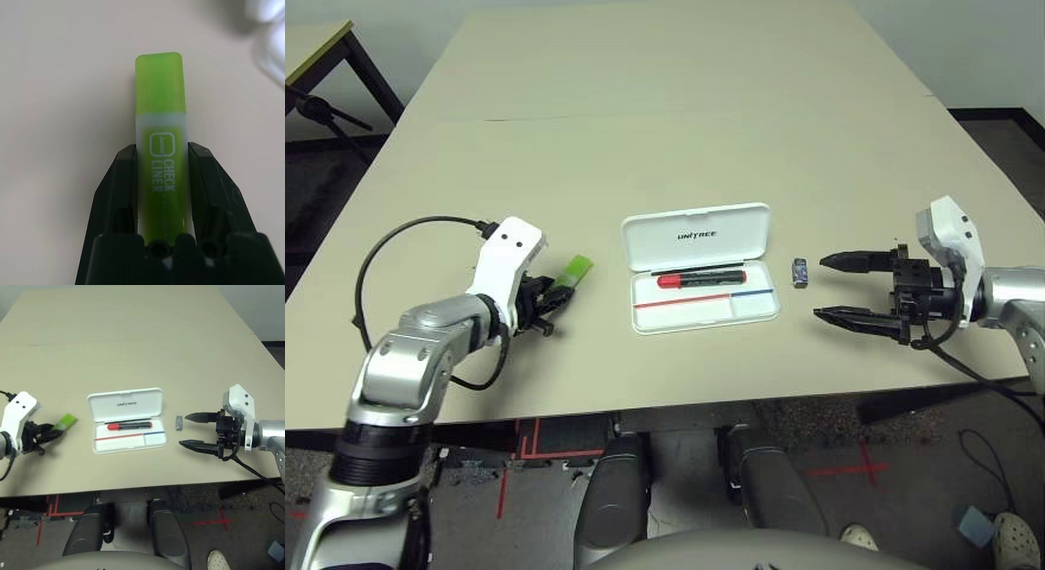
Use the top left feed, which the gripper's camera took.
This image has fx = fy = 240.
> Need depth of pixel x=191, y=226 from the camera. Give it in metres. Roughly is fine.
approximately 0.10 metres
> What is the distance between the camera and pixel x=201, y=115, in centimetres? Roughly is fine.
approximately 14 centimetres
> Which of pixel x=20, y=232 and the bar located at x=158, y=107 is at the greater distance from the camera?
pixel x=20, y=232
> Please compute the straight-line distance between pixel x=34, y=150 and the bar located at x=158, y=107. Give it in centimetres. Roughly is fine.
approximately 8 centimetres
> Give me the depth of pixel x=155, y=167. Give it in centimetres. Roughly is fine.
approximately 10 centimetres
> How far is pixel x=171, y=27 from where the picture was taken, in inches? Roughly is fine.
approximately 6 inches
